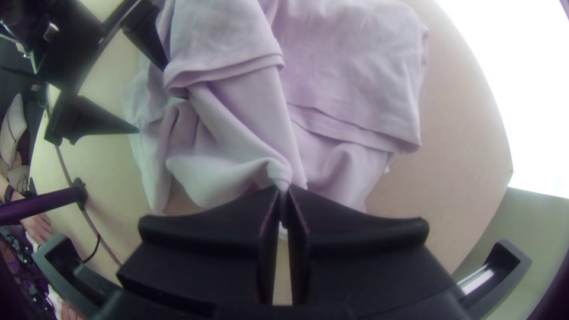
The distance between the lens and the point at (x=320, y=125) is 8.0 inches.
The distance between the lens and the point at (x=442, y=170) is 9.3 inches.
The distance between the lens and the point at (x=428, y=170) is 9.3 inches.
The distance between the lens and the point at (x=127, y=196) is 8.6 inches.
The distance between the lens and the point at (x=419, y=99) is 9.3 inches.
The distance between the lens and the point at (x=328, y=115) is 7.9 inches.
